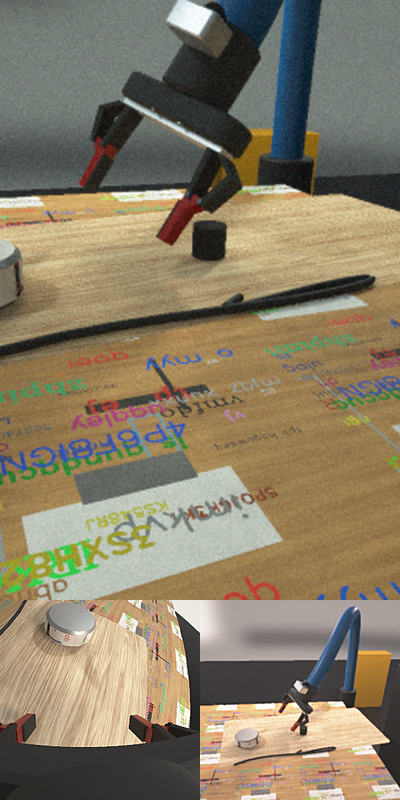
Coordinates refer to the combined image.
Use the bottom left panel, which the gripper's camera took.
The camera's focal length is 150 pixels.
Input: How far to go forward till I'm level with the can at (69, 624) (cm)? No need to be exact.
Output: about 6 centimetres
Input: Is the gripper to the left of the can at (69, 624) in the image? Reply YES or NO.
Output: NO
